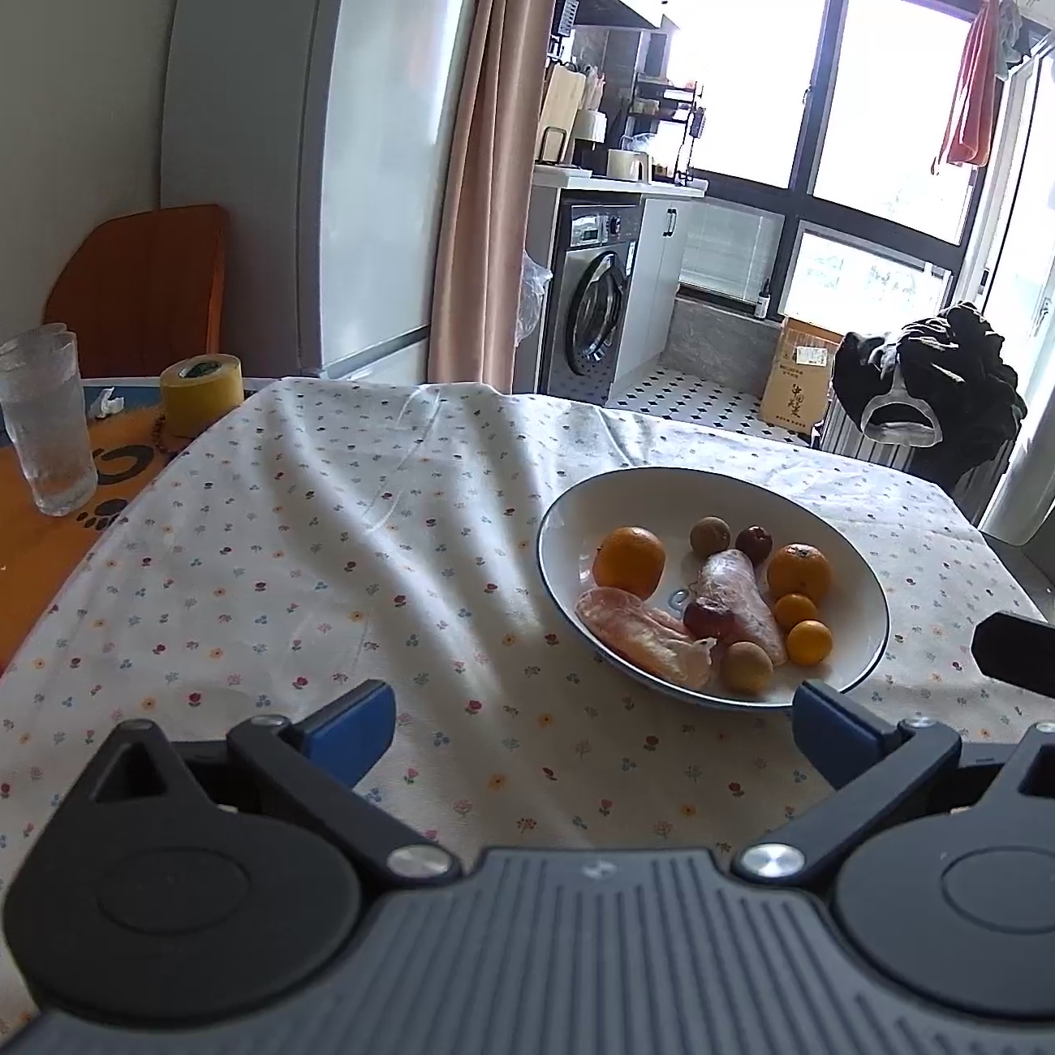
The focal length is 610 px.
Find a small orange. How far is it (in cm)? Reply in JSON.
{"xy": [627, 561], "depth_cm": 32.6}
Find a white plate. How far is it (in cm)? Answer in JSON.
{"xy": [659, 500], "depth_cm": 40.3}
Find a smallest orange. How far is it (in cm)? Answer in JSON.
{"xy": [807, 639], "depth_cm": 31.5}
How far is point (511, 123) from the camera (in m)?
1.041
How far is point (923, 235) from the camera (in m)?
2.163
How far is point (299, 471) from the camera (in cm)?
39.6
